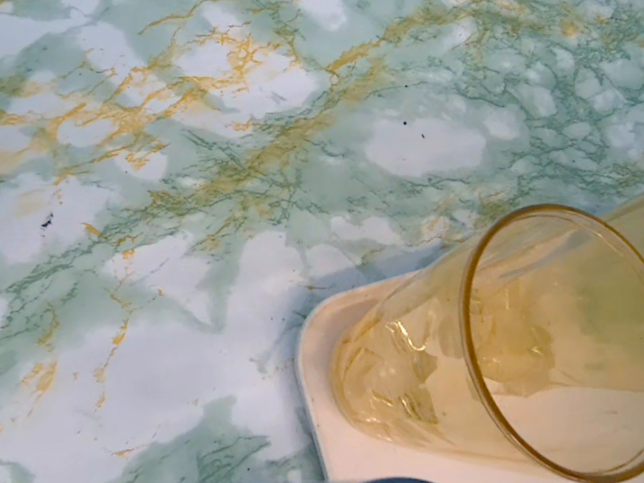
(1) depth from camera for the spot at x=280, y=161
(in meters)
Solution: 0.350 meters
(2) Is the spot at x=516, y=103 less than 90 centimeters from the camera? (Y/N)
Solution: Y
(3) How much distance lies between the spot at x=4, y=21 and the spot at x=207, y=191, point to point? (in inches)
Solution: 5.6 inches
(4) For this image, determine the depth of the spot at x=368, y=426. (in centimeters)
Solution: 29.8 centimeters
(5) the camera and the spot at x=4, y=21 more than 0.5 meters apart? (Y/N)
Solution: N
